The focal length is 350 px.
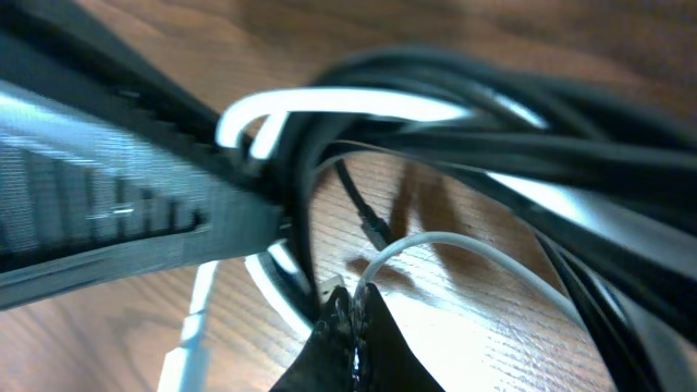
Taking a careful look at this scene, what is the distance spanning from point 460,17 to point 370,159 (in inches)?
2.88

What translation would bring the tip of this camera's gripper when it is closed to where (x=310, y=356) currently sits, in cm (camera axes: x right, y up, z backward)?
(-0.6, 0.4, 2.9)

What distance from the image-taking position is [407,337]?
0.544 feet

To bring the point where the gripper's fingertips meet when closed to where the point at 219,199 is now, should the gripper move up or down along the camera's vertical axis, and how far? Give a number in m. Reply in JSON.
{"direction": "up", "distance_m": 0.034}

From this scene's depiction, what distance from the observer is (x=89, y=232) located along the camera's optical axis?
2.70 inches

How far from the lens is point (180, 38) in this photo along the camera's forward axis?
22.6cm

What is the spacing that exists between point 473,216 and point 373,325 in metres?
0.09

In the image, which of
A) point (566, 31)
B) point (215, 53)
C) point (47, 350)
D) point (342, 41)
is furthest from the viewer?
point (47, 350)

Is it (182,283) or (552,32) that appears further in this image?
(182,283)

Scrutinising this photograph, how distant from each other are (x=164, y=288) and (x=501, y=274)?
0.21 metres

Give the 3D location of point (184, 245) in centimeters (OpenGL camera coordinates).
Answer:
(-3.4, -1.1, -7.5)

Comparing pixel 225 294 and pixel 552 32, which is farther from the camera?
pixel 225 294

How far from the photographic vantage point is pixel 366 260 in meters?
0.17

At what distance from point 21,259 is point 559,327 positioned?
168 millimetres

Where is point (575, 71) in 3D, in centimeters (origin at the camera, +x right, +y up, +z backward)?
(8.9, 4.8, -13.5)

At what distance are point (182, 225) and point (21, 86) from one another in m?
0.03

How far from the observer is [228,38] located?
8.22 inches

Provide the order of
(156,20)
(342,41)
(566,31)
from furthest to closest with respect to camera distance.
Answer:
(156,20) → (342,41) → (566,31)

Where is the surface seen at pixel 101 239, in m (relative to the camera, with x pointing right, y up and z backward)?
(-0.049, -0.009, -0.070)

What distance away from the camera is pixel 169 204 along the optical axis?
0.229ft

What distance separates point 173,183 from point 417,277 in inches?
4.86

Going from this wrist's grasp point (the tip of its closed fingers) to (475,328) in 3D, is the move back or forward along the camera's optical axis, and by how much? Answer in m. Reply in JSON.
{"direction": "forward", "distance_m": 0.058}

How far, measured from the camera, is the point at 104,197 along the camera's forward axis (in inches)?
2.60

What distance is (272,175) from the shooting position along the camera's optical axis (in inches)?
3.13

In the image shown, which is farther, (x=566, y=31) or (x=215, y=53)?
(x=215, y=53)

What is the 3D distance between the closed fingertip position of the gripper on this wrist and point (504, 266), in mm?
85

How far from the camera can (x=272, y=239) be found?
81mm
